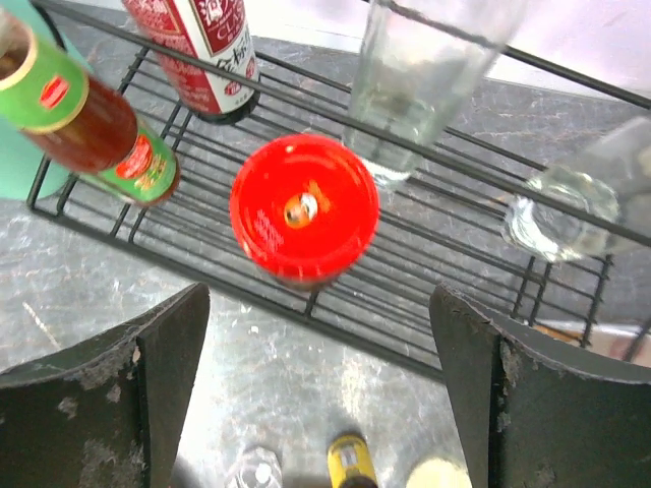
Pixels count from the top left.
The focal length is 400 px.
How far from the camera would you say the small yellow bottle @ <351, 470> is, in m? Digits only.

0.333

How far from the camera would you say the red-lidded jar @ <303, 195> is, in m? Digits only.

0.175

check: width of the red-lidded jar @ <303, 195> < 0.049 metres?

no

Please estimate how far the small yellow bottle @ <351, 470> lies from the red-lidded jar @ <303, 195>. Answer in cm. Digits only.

26.6

